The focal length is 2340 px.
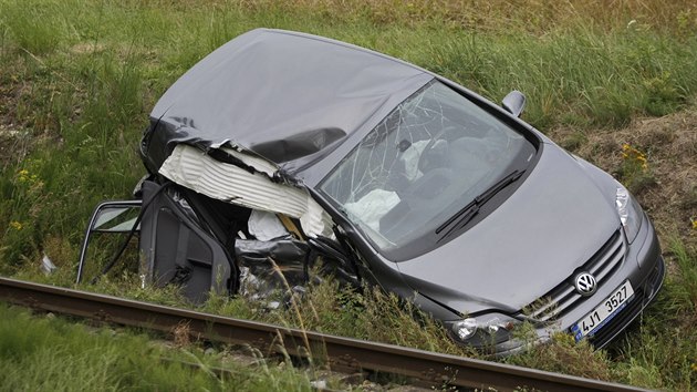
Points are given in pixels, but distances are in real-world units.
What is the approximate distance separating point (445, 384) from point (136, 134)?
9.30 metres

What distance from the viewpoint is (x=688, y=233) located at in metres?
16.0

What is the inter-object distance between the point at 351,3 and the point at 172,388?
17.1 metres

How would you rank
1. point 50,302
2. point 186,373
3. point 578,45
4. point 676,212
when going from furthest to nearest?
1. point 578,45
2. point 676,212
3. point 50,302
4. point 186,373

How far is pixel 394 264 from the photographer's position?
12.9 m

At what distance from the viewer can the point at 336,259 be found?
13.5 meters

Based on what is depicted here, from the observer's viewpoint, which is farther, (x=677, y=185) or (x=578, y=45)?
(x=578, y=45)

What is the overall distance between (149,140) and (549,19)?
892 cm

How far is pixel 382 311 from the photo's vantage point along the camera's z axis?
1293 cm

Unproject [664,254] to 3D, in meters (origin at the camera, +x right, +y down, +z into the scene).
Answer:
(2.13, 0.39, 15.77)

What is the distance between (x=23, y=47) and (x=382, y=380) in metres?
11.9

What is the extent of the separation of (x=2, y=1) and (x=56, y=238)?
29.5ft

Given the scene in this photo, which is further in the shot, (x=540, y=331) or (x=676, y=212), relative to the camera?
(x=676, y=212)

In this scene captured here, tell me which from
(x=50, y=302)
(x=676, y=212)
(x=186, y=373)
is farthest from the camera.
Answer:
(x=676, y=212)

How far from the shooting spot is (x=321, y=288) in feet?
44.0

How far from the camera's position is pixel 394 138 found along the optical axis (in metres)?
14.6

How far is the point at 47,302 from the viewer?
13953 millimetres

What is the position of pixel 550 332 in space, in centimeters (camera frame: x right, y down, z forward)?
(104, 71, 1209)

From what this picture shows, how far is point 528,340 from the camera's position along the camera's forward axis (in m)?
12.0

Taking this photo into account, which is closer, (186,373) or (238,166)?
(186,373)

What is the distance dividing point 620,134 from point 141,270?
15.3 feet

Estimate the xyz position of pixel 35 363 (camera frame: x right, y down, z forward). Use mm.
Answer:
(-1407, 755, 10523)

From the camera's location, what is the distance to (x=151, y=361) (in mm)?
10914
